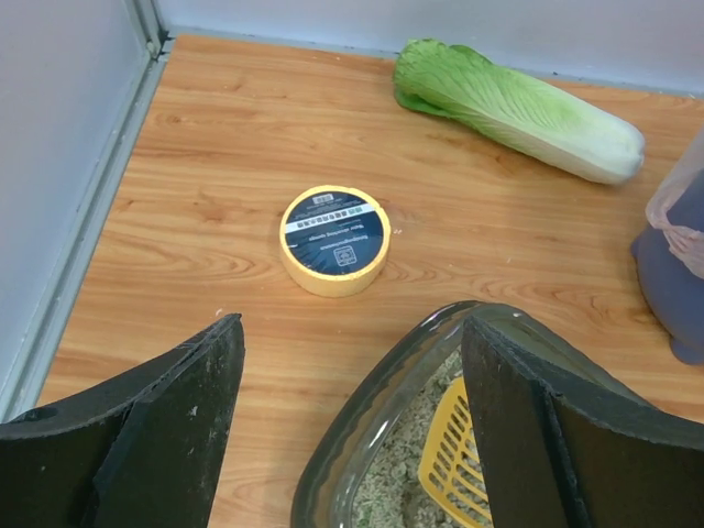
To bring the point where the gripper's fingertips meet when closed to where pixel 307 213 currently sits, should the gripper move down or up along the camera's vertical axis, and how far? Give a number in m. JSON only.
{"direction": "up", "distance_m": 0.067}

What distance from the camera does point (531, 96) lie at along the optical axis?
516mm

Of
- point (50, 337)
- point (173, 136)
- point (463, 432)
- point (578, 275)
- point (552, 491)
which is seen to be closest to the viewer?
point (552, 491)

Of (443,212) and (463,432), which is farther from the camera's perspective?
(443,212)

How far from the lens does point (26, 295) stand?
1.526 feet

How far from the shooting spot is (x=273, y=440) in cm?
40.0

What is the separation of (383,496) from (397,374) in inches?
4.50

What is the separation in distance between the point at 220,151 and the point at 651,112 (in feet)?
1.853

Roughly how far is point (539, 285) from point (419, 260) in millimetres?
128

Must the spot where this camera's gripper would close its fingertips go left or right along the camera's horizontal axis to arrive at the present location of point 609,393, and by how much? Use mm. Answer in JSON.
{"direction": "right", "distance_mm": 50}

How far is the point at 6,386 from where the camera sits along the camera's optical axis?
436 mm

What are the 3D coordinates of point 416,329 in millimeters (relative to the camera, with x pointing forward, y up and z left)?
(367, -51, -50)

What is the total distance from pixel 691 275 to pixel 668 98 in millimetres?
374

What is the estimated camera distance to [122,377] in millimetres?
91

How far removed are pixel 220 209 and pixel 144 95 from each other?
215 mm

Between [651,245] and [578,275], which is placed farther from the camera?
[578,275]

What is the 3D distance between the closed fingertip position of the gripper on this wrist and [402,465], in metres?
0.275

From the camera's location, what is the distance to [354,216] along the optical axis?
0.466 m

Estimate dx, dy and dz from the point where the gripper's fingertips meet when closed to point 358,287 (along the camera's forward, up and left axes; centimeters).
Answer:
(31.3, -0.4, -0.6)

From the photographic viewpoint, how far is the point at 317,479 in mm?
311

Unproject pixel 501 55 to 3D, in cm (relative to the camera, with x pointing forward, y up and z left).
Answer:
(65.6, 28.9, -20.6)

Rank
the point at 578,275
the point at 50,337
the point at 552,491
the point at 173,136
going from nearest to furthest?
1. the point at 552,491
2. the point at 50,337
3. the point at 578,275
4. the point at 173,136

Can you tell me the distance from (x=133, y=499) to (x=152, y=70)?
2.165 feet

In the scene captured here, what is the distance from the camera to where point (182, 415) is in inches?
3.69

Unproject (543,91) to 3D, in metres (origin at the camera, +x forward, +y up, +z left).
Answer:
(0.519, 0.189, -0.210)

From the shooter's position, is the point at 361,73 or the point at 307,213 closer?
the point at 307,213

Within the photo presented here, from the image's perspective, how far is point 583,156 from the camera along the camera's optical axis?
51.6 cm
